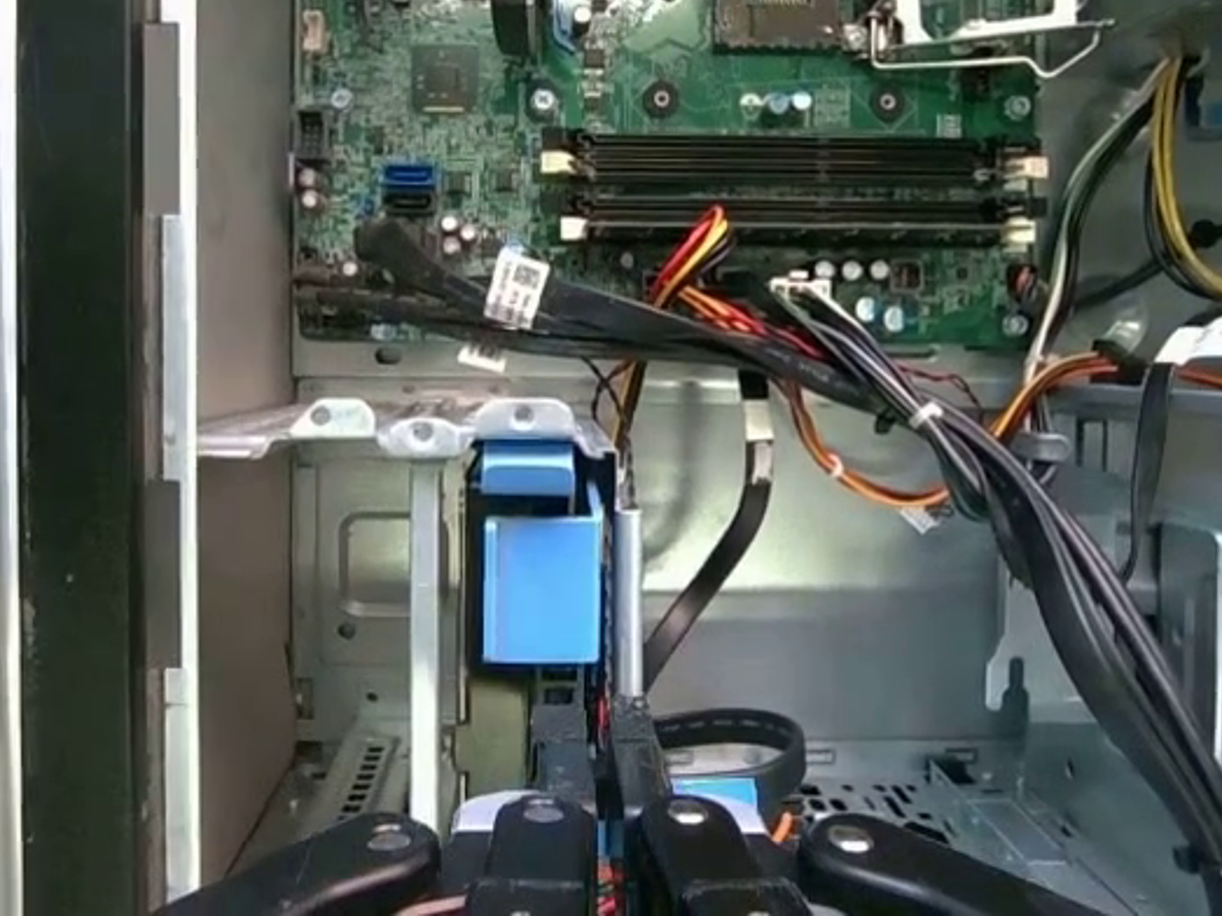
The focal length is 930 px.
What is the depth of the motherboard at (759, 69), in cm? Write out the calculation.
Physical span: about 24.1 cm
Endpoints: (298, 66), (1031, 71)
Span in the image = sqrt((1031 - 298)^2 + (71 - 66)^2) = 733 px
Depth = focal length * physical span / span in the image = 930 * 24.1 / 733 = 30.6 cm
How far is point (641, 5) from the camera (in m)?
0.30
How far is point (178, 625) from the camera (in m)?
0.15
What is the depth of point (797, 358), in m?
0.25
